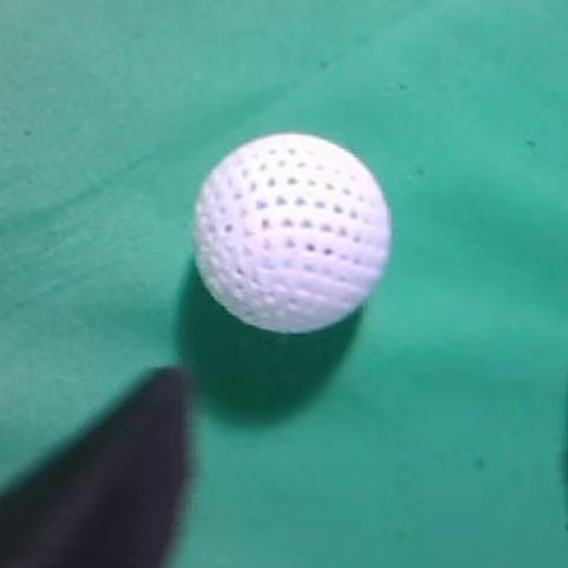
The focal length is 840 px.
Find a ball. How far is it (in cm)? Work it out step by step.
Pixel: (291, 235)
Opposite edges: (292, 134), (292, 332)
Apparent span = 332 - 134 = 198 px
Real span ≈ 3.9 cm
Distance = focal length * real span / apparent span = 840 * 3.9 / 198 = 16.5 cm
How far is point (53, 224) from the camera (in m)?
0.20
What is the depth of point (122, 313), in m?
0.20
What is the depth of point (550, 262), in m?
0.19
